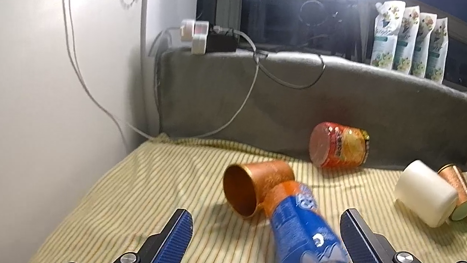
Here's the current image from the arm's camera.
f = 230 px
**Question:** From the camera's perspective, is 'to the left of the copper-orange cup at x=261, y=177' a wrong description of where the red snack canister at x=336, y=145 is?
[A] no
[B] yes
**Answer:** [B]

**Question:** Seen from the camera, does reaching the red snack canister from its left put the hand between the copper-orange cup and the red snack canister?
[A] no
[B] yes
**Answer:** [B]

